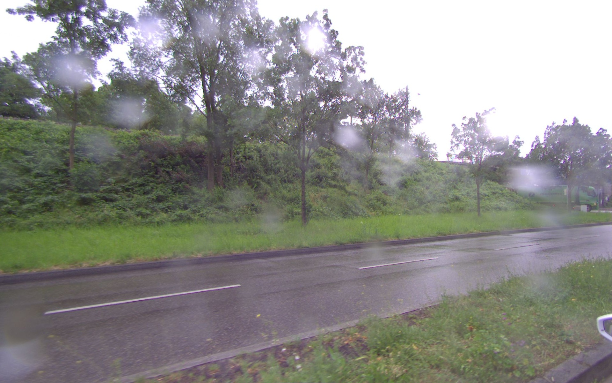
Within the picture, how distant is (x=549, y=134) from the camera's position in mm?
30031

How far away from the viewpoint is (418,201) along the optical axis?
2474cm

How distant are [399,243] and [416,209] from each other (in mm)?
11064

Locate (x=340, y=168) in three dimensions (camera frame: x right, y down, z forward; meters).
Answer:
(2.63, -1.95, 25.72)

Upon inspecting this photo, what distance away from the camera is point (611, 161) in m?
28.0

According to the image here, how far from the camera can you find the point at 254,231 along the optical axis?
1292 centimetres

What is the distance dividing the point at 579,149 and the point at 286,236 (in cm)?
3014

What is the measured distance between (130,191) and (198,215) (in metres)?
4.33

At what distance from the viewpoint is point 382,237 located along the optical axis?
12489 millimetres

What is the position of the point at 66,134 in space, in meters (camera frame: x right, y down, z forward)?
(-14.21, -3.37, 18.46)

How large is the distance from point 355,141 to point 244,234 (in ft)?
19.4

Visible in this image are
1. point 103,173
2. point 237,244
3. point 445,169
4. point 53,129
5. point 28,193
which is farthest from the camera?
point 445,169

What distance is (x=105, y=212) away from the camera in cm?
1347

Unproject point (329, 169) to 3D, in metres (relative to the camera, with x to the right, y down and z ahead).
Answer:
(1.66, -1.88, 25.33)

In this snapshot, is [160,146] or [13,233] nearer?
[13,233]

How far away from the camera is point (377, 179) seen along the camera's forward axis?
2809 centimetres

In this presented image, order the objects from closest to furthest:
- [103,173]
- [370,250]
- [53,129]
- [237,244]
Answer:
[237,244] < [370,250] < [103,173] < [53,129]

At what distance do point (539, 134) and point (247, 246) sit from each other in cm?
3436

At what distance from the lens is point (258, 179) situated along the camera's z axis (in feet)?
67.2

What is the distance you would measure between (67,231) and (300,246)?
26.7 ft

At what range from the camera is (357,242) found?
11678mm

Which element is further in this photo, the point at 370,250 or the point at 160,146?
the point at 160,146
